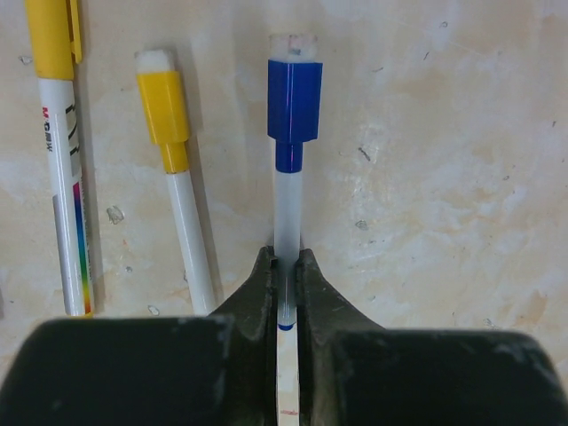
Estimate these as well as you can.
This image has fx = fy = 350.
The real-world width of the blue cap at (x=295, y=83) is close to 1.5 centimeters.
Seen from the camera, the pen at (x=56, y=49) lies at a depth of 11.3 centimeters.
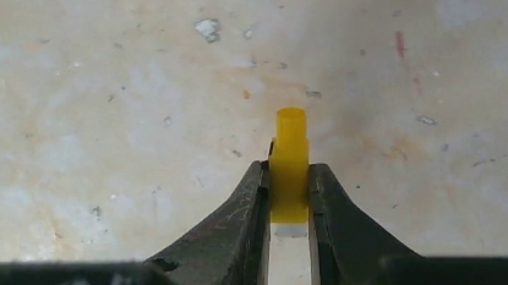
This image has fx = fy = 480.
The real-world width of the yellow cap at (x=288, y=162) is close to 1.1 centimeters.
Seen from the camera, the yellow cap at (x=288, y=162) lies at a depth of 14.0 centimeters.
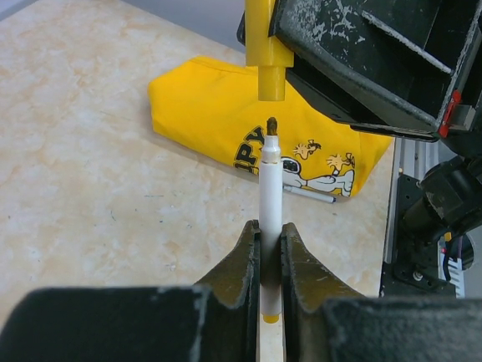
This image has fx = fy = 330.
Seen from the camera, the yellow cloth at (x=206, y=109) lies at a depth of 47.4 centimeters.
